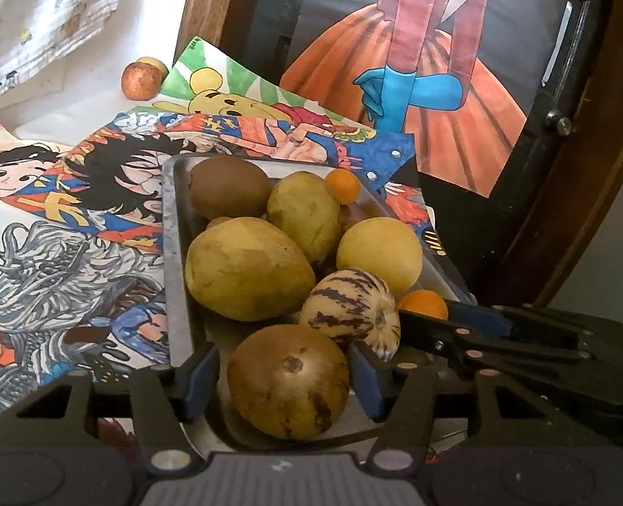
Q1. Depth reading at the surface at x=82, y=63? Measure in mm.
A1. approx. 410mm

Q2. Depth reading at the surface at x=574, y=396? Measure in mm.
A2. approx. 106mm

Q3. Depth reading at the surface at x=41, y=105? Measure in mm.
A3. approx. 353mm

Q4. Depth reading at the surface at x=25, y=256? Measure in mm.
A4. approx. 179mm

Q5. Depth reading at the surface at x=562, y=161? Measure in mm.
A5. approx. 818mm

